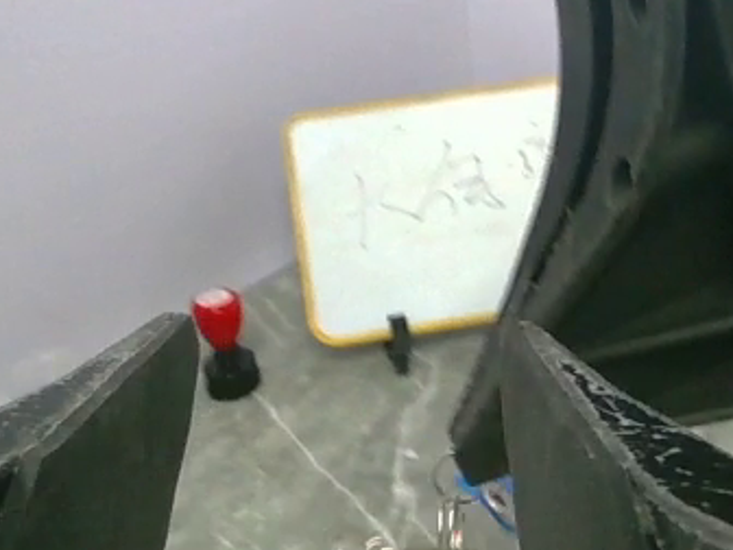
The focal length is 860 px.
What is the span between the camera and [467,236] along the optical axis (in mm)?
657

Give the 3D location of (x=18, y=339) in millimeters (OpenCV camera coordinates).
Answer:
(-261, 48, 647)

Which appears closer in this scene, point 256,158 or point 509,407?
point 509,407

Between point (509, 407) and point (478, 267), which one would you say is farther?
point (478, 267)

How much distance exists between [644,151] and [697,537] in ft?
0.34

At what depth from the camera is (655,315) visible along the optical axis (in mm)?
181

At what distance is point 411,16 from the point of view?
2.699ft

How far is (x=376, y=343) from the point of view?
0.66 meters

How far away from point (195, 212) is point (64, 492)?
0.65 m

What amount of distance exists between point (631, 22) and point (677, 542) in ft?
0.37

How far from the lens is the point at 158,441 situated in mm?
123

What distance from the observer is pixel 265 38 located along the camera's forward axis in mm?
715

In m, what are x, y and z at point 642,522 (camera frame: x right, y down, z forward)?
(0.022, 0.020, 0.069)

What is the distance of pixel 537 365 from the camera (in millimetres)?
119

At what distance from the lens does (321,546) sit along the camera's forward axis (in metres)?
0.48

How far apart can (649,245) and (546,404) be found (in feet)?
0.26

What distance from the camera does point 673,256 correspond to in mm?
176

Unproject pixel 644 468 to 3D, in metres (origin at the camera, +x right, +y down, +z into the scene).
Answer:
(0.028, 0.019, 0.085)

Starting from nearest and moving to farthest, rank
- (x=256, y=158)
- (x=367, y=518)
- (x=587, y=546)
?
(x=587, y=546) < (x=367, y=518) < (x=256, y=158)

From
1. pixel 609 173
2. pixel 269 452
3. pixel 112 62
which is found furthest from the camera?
pixel 112 62

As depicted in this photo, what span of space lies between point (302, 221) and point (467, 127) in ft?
0.53

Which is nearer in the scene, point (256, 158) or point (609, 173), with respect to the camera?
point (609, 173)

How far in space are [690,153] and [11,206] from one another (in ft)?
1.82
